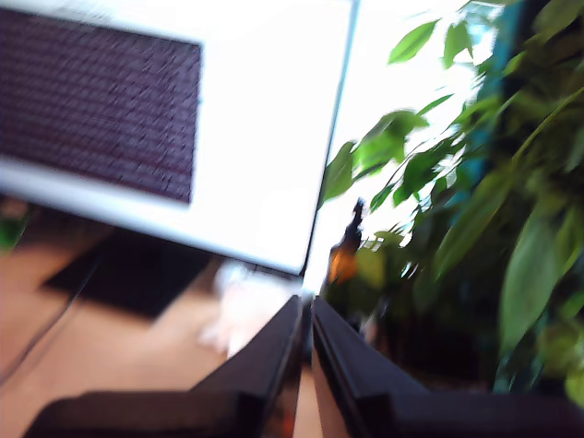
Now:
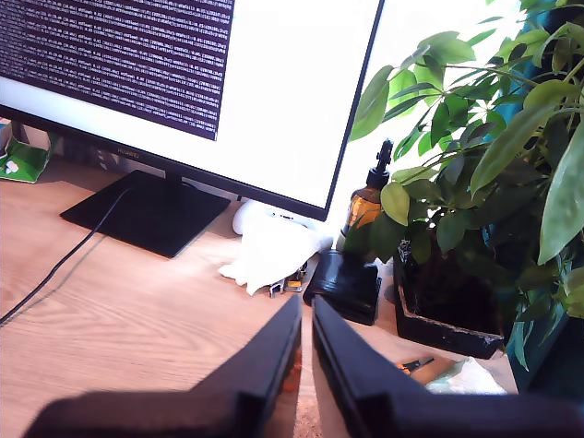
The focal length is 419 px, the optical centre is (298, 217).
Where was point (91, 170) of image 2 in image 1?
[69, 235]
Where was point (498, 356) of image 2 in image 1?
hidden
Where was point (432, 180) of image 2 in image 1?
[402, 244]
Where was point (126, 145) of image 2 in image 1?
[104, 215]
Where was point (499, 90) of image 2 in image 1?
[462, 149]
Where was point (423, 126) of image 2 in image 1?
[394, 184]
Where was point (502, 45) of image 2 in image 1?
[460, 111]
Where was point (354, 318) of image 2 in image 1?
hidden
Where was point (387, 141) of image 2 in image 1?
[359, 201]
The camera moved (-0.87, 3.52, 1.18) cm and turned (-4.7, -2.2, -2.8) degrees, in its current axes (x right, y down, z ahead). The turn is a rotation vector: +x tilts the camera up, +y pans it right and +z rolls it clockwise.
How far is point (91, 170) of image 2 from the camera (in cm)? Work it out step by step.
Match in image 1: (69, 235)
Lens distortion: small
Corrected for the turn = (69, 235) rotated by (4.7, 2.2, 2.8) degrees = (90, 190)
Shift in y = 190 - 170 = 20 px
Pixels from centre = 190 - 217 = -27 px
Depth = (focal length * move down - pixels from centre * move ahead) / shift = (419 * 3.52 - (-27) * 1.18) / 20 = (1474.88 - (-31.86)) / 20 = 1506.74 / 20 = 75.3 cm
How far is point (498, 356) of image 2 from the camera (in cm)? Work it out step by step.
Match in image 1: hidden, so can't triangulate
Depth by eye ≈ 51.7 cm
